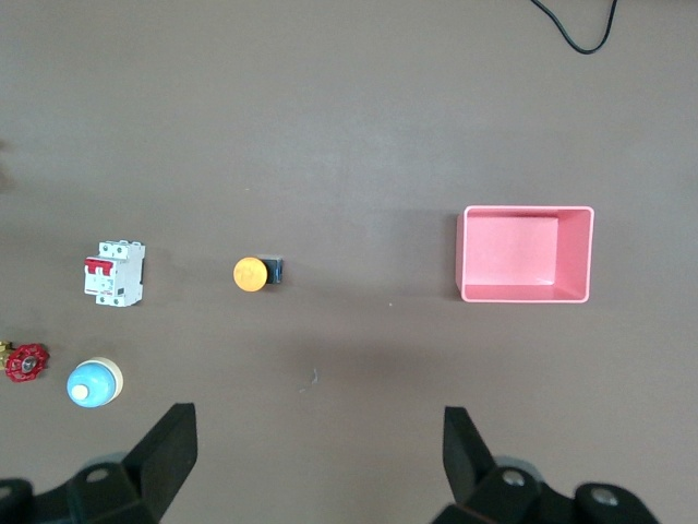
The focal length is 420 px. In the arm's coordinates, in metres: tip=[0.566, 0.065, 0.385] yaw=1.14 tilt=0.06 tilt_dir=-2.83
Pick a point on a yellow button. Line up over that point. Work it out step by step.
Yellow button: pixel (251, 270)
Spot straight below the gripper: (352, 287)
Gap right in the picture ≈ -0.110 m
Gap up in the picture ≈ 0.032 m
Picture right, in the arm's axes = (cos(yaw), sin(yaw)) = (cos(1.14), sin(1.14)) = (0.418, 0.909)
Picture up, in the arm's axes = (-sin(yaw), cos(yaw)) = (-0.909, 0.418)
Move = gap right × picture right + gap up × picture up = -0.110 × (0.418, 0.909) + 0.032 × (-0.909, 0.418) = (-0.075, -0.087) m
New position = tip + move = (0.566, 0.065) + (-0.075, -0.087) = (0.491, -0.022) m
Distance to move = √((-0.075)² + (-0.087)²) = 0.115 m
Lined up before moving (within 0.02 m)? 0.115 ≥ 0.02, so no
